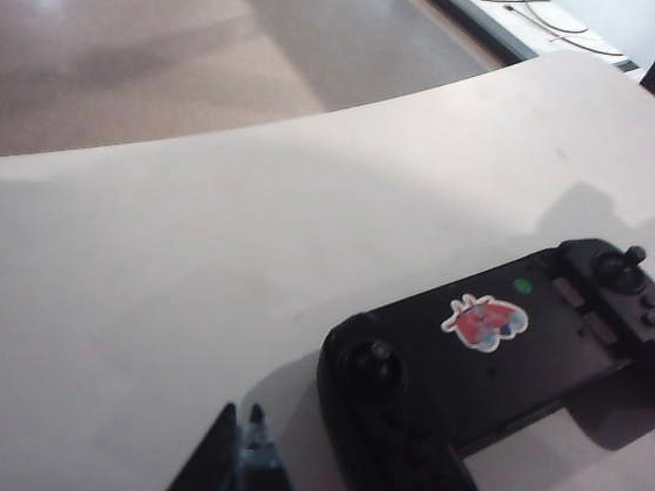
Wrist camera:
How distant is the controller from the gripper fingertips, in inches? A rough figure will do.
Answer:
8
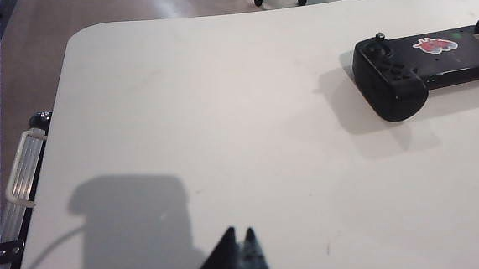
How distant is the controller located at (396, 71) from the gripper fingertips, in inches? A rough figure will do.
Answer:
13
